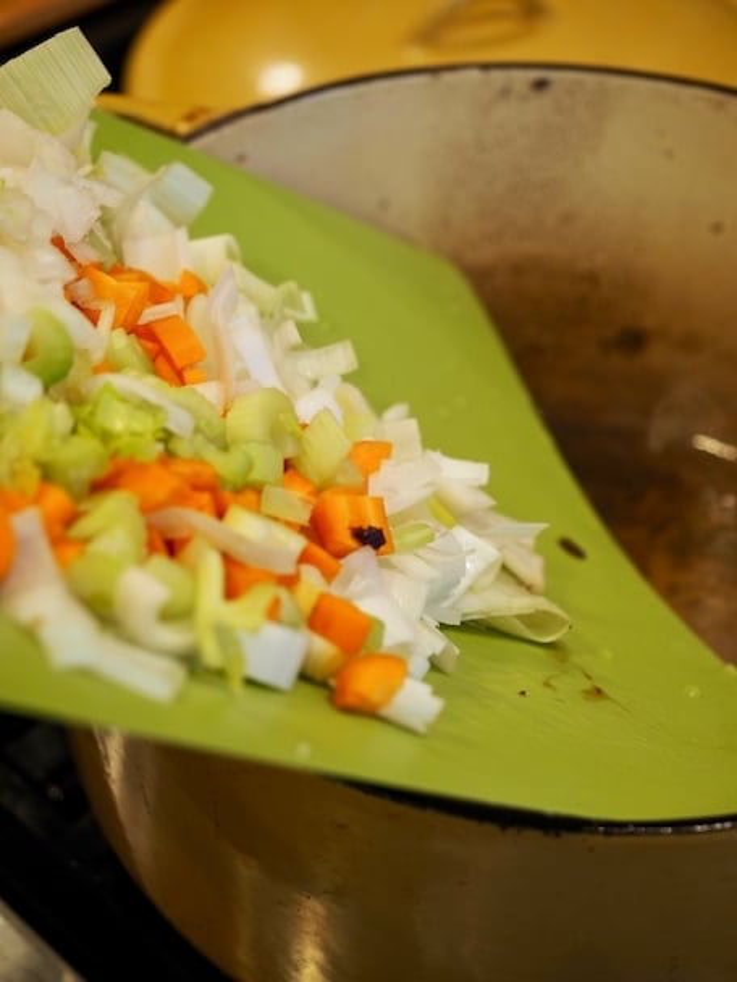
Q1. the depth at the pot handle seen at [160, 113] in mm?
A1. 669 millimetres

